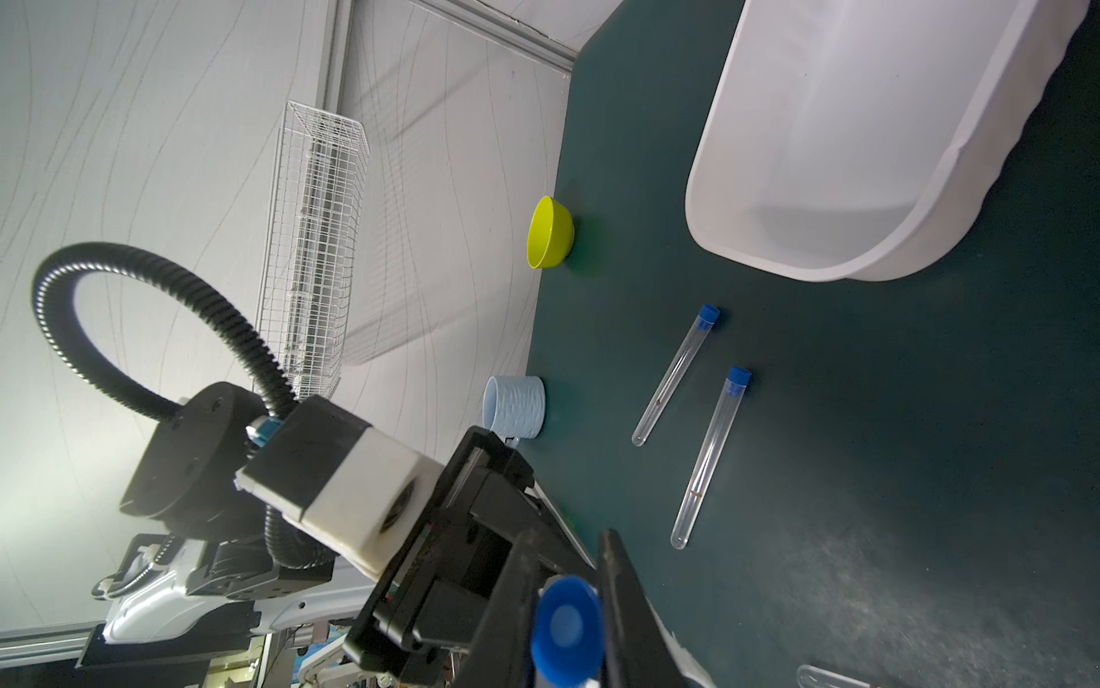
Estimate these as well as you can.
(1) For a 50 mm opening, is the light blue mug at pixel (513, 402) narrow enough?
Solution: Nope.
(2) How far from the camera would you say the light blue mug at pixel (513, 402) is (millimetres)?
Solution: Roughly 625 mm.
